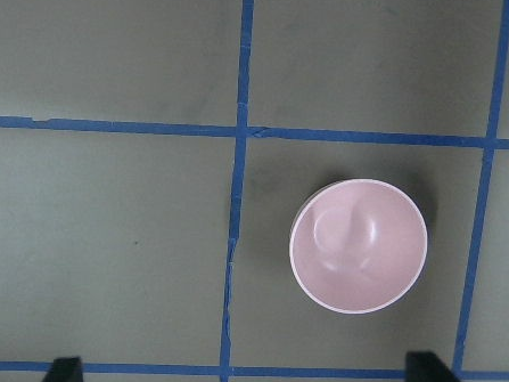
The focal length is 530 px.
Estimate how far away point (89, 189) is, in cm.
48.3
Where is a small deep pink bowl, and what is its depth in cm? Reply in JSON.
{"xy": [360, 230], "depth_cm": 49.4}
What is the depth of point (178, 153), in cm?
48.1
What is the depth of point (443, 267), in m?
0.512
